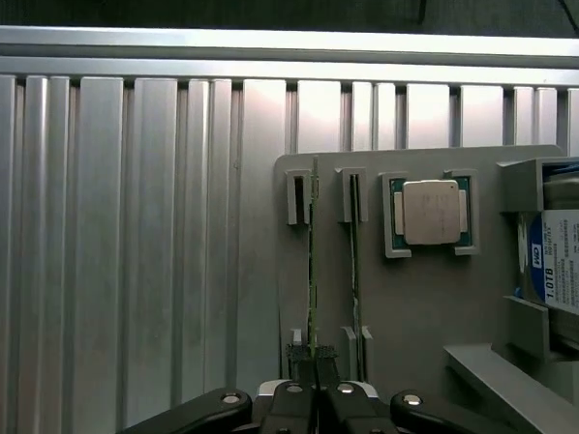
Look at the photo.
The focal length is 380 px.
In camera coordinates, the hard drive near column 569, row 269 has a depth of 214 millimeters.
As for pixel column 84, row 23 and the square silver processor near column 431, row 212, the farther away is pixel column 84, row 23.
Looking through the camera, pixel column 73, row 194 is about 277 millimeters away.
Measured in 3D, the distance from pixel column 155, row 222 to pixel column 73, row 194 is 64 millimeters.
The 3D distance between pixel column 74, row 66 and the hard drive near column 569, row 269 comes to 354 millimeters.
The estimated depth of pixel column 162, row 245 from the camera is 276 millimeters.
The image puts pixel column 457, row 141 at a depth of 280 millimeters.
